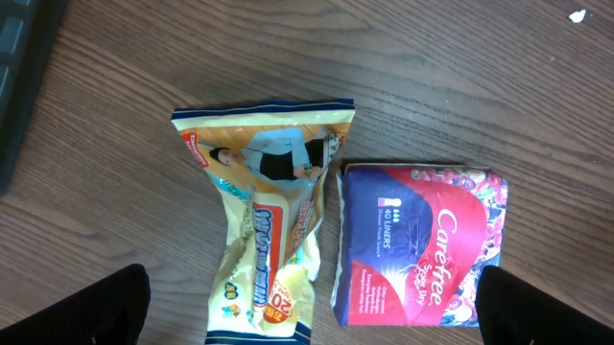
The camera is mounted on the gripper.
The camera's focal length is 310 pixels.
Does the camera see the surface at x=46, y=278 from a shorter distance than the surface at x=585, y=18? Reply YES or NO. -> NO
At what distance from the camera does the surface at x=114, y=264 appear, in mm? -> 307 mm
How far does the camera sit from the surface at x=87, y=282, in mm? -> 312 mm
